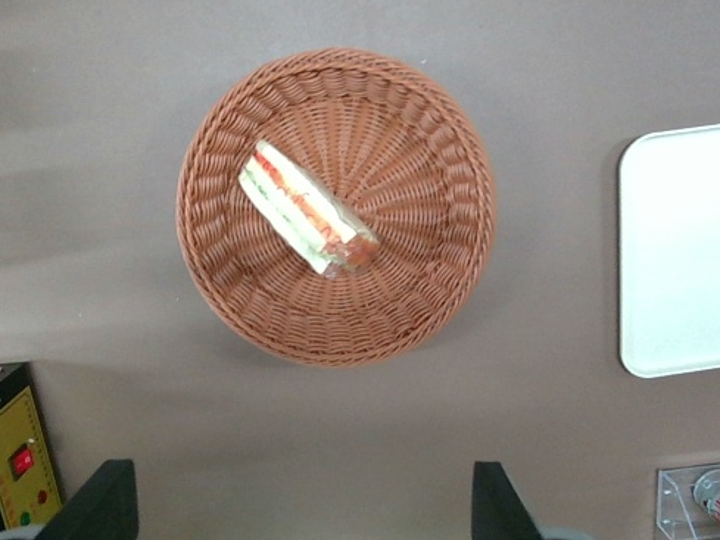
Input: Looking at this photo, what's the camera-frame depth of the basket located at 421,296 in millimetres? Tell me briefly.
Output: Its depth is about 576mm.
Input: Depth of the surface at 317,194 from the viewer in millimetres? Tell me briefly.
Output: Looks like 483mm.
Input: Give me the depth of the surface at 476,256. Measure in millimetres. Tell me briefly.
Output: About 541mm from the camera.
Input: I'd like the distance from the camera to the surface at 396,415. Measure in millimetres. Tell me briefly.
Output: Looks like 640mm.
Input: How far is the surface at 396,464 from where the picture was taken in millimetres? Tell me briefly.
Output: Roughly 656mm.
